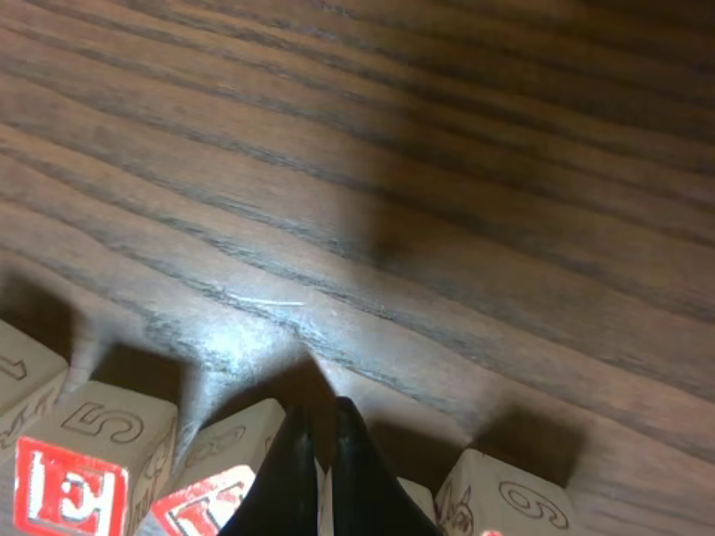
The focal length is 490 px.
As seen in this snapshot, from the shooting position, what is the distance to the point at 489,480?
0.126 meters

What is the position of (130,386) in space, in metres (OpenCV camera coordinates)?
(-0.068, 0.036, 0.138)

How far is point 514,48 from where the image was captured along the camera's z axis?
0.112 meters

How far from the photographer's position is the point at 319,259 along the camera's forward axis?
12.6 cm

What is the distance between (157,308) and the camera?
13.2 cm

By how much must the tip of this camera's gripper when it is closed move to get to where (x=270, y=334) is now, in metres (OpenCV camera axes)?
(-0.014, -0.016, 0.037)

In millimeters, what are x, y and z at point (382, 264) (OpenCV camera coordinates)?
(6, -1, 126)

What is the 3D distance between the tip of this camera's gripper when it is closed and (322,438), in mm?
47

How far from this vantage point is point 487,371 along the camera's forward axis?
0.131 meters

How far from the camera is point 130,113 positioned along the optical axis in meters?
0.119

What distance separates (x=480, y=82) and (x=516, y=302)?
54 millimetres

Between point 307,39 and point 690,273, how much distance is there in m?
0.107

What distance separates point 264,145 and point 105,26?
0.050 meters

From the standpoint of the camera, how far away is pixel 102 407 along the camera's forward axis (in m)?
0.128

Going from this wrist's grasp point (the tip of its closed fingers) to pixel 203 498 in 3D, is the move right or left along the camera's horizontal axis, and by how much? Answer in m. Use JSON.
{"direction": "left", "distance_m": 0.027}

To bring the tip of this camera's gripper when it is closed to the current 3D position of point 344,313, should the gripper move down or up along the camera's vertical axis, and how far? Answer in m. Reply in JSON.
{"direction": "up", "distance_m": 0.022}

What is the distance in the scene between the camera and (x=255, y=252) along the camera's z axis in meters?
0.126

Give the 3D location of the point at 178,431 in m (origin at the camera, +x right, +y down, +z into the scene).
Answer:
(-0.054, 0.049, 0.141)

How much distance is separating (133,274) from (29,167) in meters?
0.041

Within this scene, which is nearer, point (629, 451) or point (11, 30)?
point (11, 30)

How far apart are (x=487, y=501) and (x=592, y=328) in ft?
0.163

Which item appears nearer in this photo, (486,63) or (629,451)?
(486,63)

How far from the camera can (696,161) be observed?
116mm

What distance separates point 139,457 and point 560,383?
11.0 centimetres
